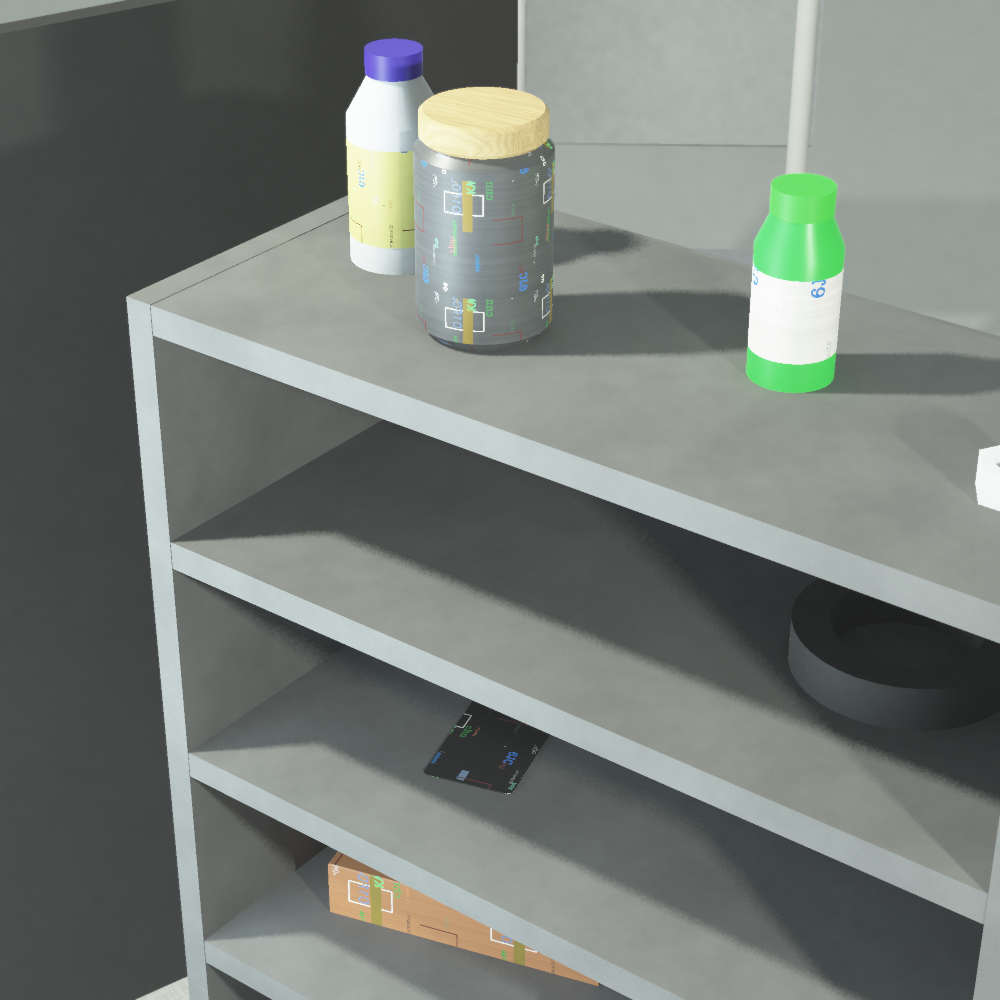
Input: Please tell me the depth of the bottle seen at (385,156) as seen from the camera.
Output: The bottle seen at (385,156) sits about 112 centimeters away.
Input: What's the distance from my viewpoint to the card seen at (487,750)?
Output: Looks like 126 centimeters.
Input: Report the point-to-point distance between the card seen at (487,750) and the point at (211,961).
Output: About 23 centimeters.
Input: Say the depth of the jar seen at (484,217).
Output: Around 103 centimeters.
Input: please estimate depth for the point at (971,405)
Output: Maybe 102 centimeters.
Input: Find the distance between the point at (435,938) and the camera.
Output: Close to 133 centimeters.
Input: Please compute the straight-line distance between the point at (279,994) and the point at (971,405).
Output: Estimated: 56 centimeters.
